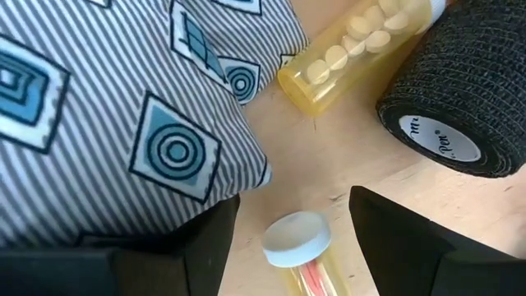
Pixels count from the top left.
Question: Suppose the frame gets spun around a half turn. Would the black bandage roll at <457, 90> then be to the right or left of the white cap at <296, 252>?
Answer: left

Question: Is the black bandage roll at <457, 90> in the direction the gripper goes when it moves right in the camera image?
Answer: yes

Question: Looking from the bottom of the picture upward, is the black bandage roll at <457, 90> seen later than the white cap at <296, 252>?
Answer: yes

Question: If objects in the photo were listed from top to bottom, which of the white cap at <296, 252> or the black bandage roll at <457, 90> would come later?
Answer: the white cap

